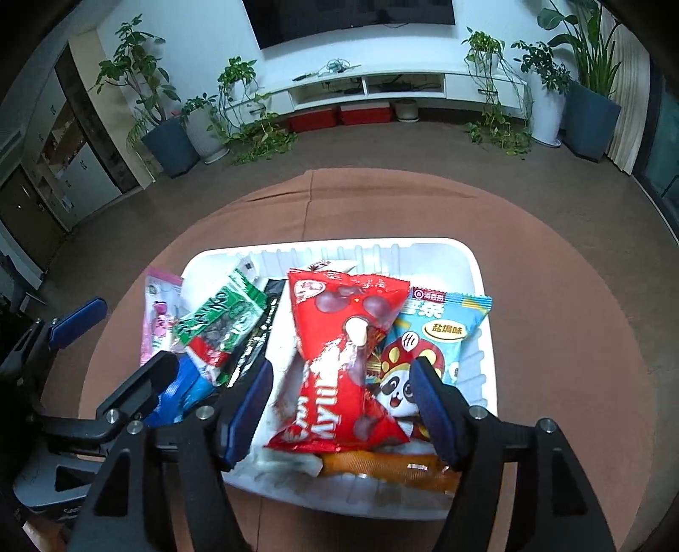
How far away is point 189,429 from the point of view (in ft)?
0.204

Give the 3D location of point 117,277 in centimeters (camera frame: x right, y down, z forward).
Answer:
(-154.3, -11.6, 130.3)

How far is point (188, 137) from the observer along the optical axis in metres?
1.605

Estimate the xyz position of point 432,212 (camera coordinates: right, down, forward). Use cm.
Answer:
(9.8, -8.7, 25.7)

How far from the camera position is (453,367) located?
0.415 ft

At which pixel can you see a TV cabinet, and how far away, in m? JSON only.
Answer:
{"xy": [369, 85], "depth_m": 1.319}

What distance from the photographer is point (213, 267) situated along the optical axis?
0.249 m

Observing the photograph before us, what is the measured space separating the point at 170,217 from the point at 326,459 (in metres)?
1.910

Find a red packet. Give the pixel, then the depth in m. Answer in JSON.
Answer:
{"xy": [339, 339], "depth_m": 0.124}

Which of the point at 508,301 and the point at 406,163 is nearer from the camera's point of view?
the point at 508,301

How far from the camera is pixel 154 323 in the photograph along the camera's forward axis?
0.587 ft

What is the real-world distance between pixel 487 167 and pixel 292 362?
136.8 centimetres

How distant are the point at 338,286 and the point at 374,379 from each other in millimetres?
56

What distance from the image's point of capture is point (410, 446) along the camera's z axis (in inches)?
4.79

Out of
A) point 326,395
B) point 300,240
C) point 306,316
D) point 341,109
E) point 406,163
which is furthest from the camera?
point 341,109

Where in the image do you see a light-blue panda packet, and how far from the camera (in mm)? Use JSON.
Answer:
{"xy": [433, 339], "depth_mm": 139}

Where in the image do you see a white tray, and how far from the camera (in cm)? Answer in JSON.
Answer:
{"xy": [297, 248], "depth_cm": 22.2}

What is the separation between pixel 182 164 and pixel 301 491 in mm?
2514

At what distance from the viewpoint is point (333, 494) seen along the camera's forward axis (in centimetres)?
11.4

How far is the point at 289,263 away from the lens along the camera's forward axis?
233 mm

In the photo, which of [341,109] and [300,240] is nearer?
[300,240]

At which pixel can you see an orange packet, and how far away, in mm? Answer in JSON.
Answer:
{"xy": [390, 467], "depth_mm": 114}
